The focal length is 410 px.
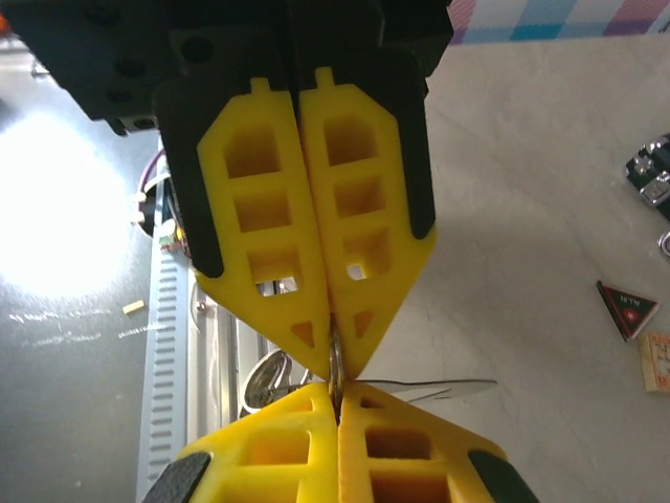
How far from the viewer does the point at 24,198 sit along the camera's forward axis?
1.560ft

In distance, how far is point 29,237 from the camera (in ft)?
1.487

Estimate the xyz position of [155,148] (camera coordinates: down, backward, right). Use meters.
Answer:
(-0.131, -0.514, -0.219)

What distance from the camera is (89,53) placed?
85 millimetres

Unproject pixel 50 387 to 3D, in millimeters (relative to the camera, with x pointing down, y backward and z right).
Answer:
(126, -383, -262)

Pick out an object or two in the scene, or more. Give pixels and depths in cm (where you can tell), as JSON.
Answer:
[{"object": "keyring", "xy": [333, 369]}, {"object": "triangle", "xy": [628, 310], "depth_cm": 43.4}, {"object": "case", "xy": [651, 173], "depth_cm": 48.4}]

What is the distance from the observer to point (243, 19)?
3.23 inches

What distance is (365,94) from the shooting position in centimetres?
8.2

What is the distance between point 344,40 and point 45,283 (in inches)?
18.42

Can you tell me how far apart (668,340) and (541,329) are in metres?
0.124

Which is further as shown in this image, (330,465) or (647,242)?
(647,242)

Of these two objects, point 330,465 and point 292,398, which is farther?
point 292,398

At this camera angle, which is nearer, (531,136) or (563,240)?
(563,240)

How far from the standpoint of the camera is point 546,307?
44.1 centimetres

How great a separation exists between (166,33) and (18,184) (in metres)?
0.525

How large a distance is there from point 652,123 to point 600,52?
15.2cm

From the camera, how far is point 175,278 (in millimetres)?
439

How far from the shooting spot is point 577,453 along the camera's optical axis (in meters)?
0.375
